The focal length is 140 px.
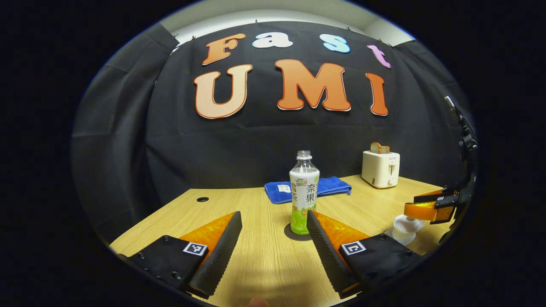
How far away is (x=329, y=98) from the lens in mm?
577

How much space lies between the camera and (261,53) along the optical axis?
1.715ft

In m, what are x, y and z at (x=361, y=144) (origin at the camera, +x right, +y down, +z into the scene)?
(0.483, -0.070, 0.637)

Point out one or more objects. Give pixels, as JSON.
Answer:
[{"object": "water bottle", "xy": [304, 192]}]

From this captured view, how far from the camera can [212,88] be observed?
1.758 feet

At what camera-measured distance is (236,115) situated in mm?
568

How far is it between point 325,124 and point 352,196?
0.386m

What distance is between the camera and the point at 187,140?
0.559 metres

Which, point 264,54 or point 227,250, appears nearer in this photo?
point 227,250

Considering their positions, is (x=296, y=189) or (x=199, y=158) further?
(x=199, y=158)

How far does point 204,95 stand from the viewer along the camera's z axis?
1.763ft

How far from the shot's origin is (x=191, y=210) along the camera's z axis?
1.287 feet

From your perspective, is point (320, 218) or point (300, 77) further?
point (300, 77)

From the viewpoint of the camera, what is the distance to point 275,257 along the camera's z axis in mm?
198

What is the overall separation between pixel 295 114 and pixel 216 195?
1.804ft

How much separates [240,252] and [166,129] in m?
0.691

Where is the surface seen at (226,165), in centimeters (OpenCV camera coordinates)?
(-21.9, 4.9, 61.1)

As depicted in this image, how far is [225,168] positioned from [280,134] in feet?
1.036
